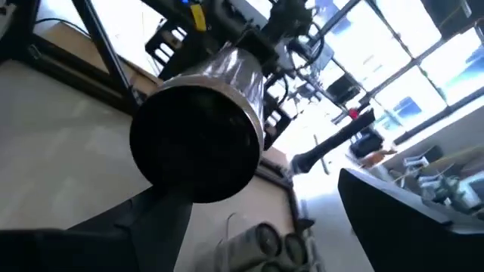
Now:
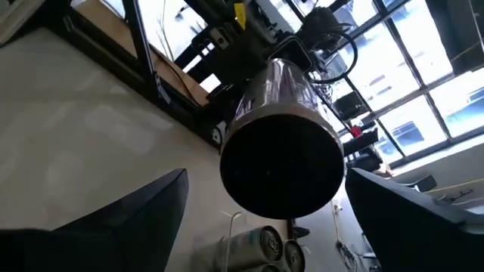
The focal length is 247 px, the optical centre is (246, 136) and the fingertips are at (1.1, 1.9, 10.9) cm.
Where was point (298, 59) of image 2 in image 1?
[258, 48]
